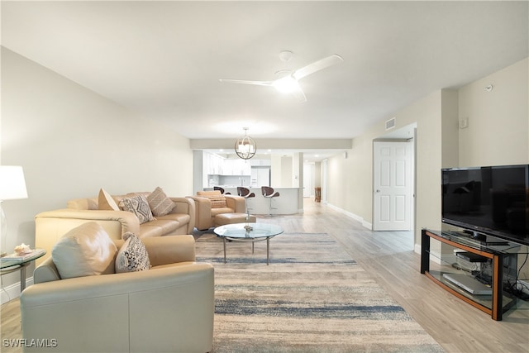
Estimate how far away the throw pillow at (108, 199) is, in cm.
303.9
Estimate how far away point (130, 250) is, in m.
1.672
